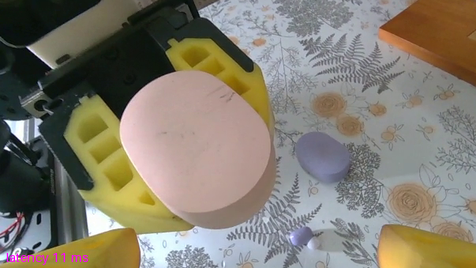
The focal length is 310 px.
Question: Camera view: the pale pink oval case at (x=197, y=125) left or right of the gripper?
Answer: left

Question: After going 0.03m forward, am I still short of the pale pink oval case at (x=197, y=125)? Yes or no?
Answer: no

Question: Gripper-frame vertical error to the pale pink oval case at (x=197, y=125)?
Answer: up: 0.030m

